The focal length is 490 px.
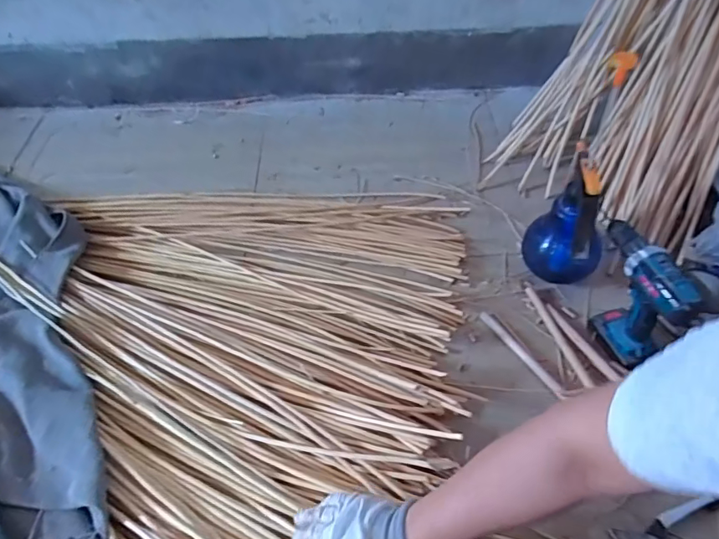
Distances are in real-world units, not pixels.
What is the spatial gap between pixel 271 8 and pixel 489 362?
0.905 m

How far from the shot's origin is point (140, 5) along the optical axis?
1099 mm

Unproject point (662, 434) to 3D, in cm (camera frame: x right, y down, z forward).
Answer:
(18.2, 9.9, 28.9)

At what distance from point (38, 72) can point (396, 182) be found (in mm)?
890

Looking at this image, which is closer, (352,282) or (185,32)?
(352,282)

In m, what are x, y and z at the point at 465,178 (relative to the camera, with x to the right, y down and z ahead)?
(0.243, -0.207, 1.113)

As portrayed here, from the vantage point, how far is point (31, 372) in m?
0.747

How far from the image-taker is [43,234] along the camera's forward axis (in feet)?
3.108

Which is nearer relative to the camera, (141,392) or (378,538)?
(378,538)

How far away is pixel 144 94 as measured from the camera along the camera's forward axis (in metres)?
1.259

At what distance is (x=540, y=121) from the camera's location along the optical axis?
1.147 m

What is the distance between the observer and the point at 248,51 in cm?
119.5

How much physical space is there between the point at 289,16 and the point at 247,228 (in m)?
0.520

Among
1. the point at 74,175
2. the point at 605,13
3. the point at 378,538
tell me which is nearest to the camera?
the point at 378,538

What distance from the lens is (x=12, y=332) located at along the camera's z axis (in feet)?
2.544

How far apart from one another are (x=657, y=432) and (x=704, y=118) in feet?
2.777

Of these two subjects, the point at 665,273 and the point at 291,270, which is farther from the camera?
the point at 291,270

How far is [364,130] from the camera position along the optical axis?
1214mm

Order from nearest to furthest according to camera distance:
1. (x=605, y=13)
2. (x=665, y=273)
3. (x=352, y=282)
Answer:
(x=665, y=273)
(x=352, y=282)
(x=605, y=13)

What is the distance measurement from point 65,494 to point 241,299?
1.258ft

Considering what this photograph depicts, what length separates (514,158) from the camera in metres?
1.152

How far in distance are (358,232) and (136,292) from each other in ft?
1.407

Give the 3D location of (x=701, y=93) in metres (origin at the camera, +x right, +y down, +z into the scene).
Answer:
(0.641, -0.330, 0.899)
